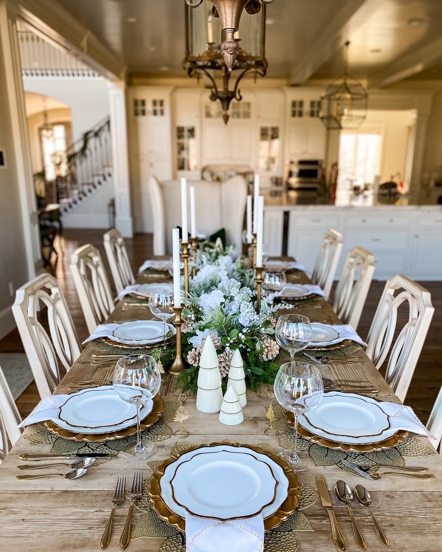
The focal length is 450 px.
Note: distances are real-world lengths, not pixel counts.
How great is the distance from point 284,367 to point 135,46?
21.8 ft

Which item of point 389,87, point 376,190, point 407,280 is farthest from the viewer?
point 389,87

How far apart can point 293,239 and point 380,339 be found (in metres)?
3.26

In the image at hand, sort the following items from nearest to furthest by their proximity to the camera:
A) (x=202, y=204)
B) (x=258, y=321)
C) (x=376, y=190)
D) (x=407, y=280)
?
(x=258, y=321) < (x=407, y=280) < (x=202, y=204) < (x=376, y=190)

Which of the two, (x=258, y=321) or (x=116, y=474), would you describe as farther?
(x=258, y=321)

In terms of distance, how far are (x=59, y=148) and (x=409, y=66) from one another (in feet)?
33.3

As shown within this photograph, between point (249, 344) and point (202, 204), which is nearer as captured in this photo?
point (249, 344)

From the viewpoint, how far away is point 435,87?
9.13 metres

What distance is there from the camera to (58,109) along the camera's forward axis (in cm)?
1267

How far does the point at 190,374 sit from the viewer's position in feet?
4.20

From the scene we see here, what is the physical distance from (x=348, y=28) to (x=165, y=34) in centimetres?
235

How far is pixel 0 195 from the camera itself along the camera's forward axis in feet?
12.2

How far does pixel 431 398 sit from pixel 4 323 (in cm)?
326

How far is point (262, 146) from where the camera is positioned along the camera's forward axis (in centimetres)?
878

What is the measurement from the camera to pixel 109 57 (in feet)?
22.7

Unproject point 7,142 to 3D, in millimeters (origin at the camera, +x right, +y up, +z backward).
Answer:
(-1862, 1164, -3875)

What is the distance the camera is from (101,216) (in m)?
9.59

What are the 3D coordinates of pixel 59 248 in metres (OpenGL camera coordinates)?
(-2.66, 0.46, -7.34)

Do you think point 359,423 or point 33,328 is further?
point 33,328

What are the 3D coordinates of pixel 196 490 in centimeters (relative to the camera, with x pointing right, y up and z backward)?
(-5, -40, -84)

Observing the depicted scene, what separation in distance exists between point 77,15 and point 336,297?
14.7 ft

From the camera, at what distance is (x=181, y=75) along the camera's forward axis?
8.55m

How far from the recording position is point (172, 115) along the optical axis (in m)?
8.59
